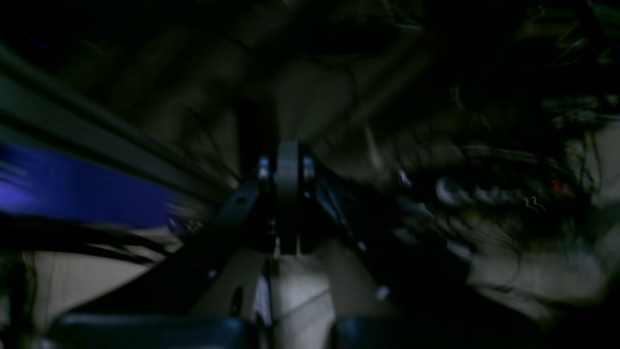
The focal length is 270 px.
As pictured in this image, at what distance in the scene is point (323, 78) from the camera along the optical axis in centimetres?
29.4

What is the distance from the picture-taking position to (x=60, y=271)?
0.286m

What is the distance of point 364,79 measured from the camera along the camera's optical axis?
0.931ft

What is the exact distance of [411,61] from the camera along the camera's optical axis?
280mm

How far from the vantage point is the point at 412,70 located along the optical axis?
10.93 inches

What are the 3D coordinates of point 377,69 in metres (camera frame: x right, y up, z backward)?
(0.071, 0.113, -0.284)

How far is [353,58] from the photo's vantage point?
29.2 centimetres

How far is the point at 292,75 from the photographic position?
302mm

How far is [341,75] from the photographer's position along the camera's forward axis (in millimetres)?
290

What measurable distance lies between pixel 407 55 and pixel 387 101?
5.8 cm

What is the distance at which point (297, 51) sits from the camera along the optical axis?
30.8cm

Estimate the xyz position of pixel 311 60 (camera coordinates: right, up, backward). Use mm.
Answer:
(1, 129, -301)

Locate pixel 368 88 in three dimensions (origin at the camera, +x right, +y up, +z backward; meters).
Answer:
(0.061, 0.091, -0.281)
